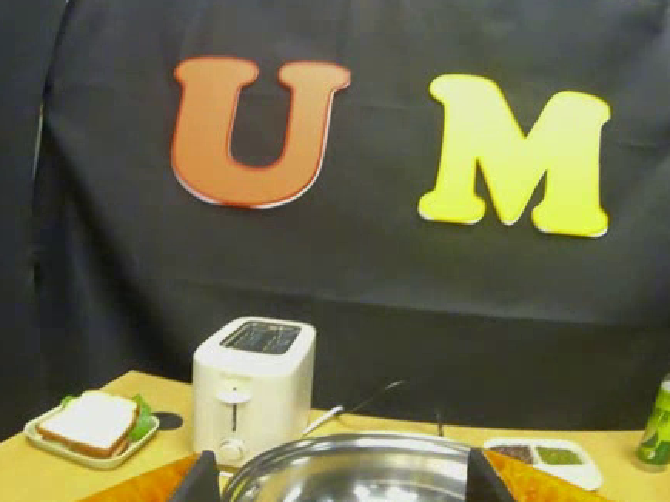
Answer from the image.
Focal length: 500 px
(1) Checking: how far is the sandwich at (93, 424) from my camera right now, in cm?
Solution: 47.3
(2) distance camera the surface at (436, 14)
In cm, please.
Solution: 77.4
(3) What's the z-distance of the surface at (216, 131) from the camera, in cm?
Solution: 81.2
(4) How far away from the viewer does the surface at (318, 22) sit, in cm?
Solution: 79.5
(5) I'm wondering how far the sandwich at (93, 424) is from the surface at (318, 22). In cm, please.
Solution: 79.2
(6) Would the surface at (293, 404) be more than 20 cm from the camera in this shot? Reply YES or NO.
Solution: YES
